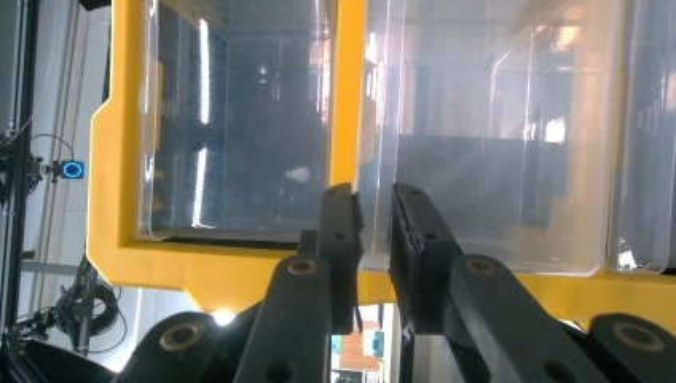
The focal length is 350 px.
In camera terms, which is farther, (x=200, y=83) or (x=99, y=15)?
(x=99, y=15)

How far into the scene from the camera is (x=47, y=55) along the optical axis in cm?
195.2

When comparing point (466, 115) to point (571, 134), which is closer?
point (571, 134)

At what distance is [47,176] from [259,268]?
2.36m

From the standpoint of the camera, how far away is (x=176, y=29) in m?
0.16

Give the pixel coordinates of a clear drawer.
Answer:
[479,160]

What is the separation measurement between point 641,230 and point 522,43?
0.08 metres

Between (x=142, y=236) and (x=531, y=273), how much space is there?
5.75 inches

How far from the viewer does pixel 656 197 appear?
0.12 m

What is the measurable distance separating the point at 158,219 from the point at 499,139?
0.15 metres

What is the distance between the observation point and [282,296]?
0.06 metres

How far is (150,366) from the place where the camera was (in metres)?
0.05

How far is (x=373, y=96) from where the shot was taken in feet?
0.39

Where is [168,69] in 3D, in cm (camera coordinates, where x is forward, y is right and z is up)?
(15.4, -7.6, 5.5)

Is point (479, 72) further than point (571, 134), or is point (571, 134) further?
point (479, 72)

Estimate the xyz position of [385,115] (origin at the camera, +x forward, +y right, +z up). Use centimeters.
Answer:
(11.7, 1.6, 2.6)

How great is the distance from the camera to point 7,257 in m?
1.18

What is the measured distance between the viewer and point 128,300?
70.09 inches
